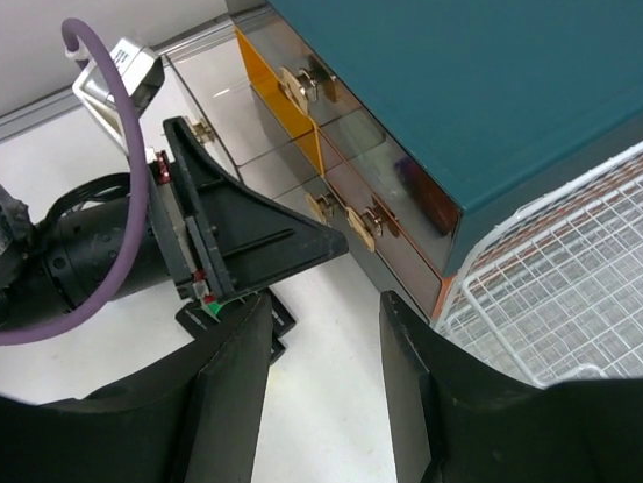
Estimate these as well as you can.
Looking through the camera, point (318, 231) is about 27.3 centimetres away.
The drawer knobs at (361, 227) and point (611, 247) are 27.7 centimetres apart.
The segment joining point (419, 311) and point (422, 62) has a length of 18.1 centimetres.
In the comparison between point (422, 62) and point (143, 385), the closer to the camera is point (143, 385).
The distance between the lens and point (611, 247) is 44.2 centimetres.
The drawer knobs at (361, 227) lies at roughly 34.5 centimetres from the camera.
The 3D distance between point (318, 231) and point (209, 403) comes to 19.8 centimetres.
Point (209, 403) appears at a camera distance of 7.8 centimetres.
